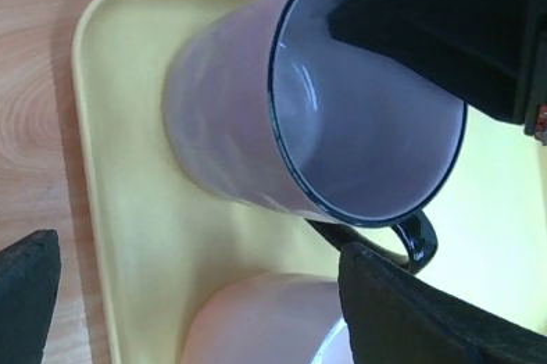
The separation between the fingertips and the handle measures 3.8 inches.
